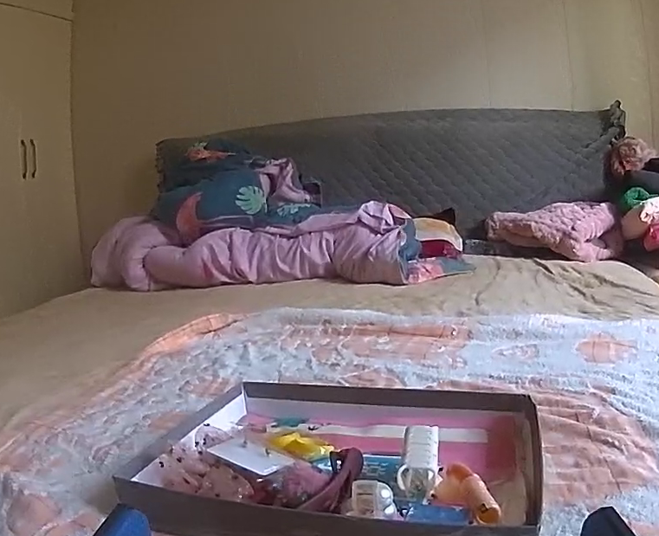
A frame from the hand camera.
- In this picture, how far from the camera is the spot at pixel (22, 34)?
- 2.48 metres.
- Depth of the spot at pixel (44, 111) from the viewer?
- 2.71 metres.
- What depth does the camera see the spot at pixel (482, 238) at?
- 2.11 metres.
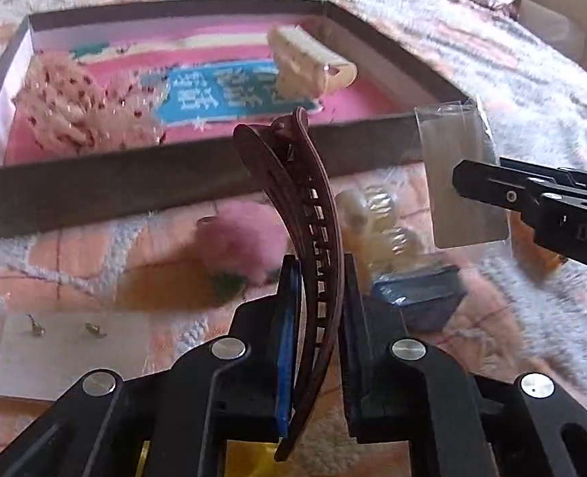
- In this picture, how far from the camera is the spot at pixel (204, 103)?
- 0.26 metres.
- Depth of the spot at pixel (338, 467) from the viewer?
- 0.14 metres.
- What depth does the camera see the spot at pixel (330, 172) at?
- 0.23 metres.
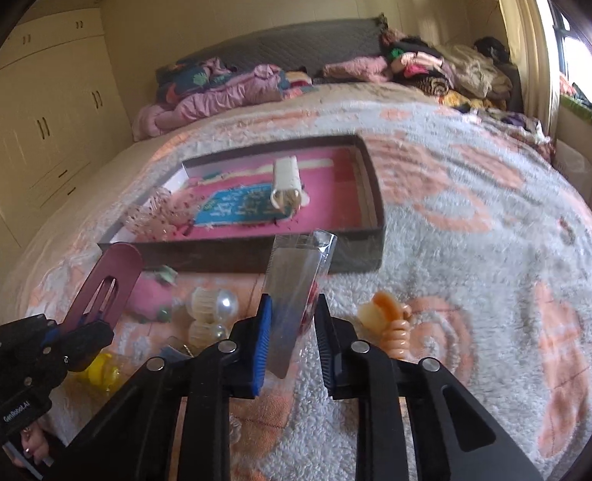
- In this picture, how far from the camera is the spot at pixel (189, 155)?
- 0.53 metres.
- Depth of the spot at pixel (399, 191) from the viewer?
- 0.24 metres.
- What depth does the camera see the spot at pixel (150, 133) at?
- 1.26 metres.
